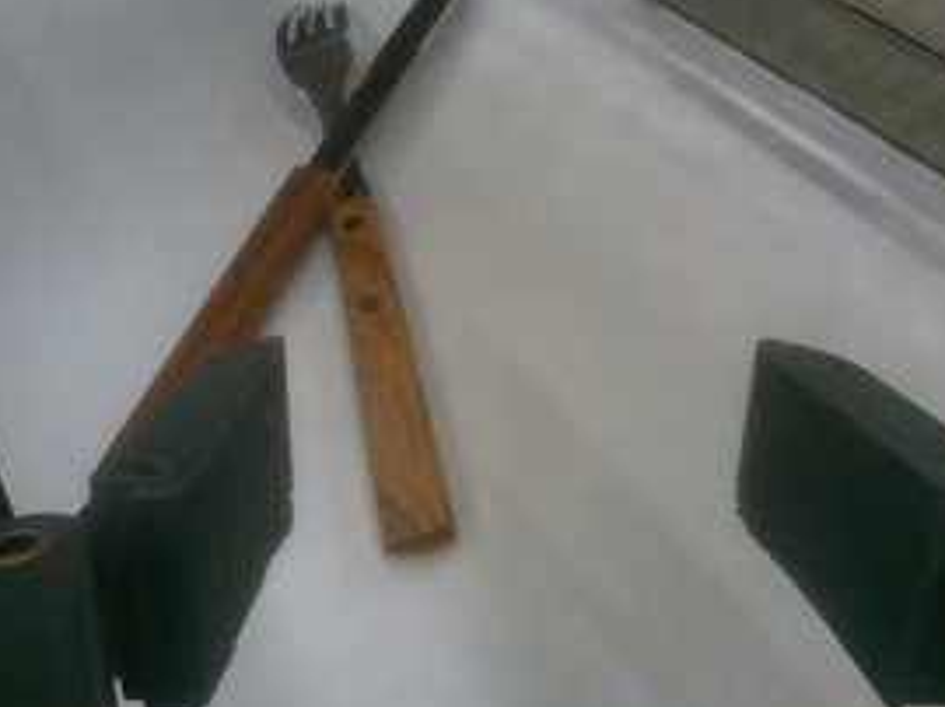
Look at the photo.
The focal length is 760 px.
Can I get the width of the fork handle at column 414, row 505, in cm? 1.3 centimeters.
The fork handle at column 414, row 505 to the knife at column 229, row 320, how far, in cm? 6.8 centimeters.
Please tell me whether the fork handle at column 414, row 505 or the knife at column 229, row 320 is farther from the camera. The knife.
